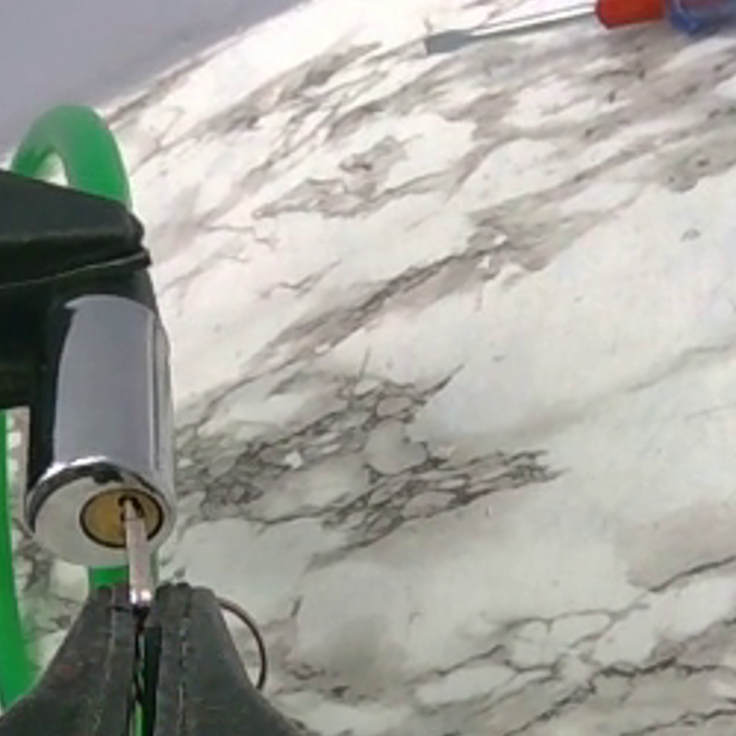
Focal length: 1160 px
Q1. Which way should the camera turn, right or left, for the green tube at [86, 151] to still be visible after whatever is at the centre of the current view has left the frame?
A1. left

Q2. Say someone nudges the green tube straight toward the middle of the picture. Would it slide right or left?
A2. right

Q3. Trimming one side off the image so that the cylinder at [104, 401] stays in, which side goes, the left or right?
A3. right

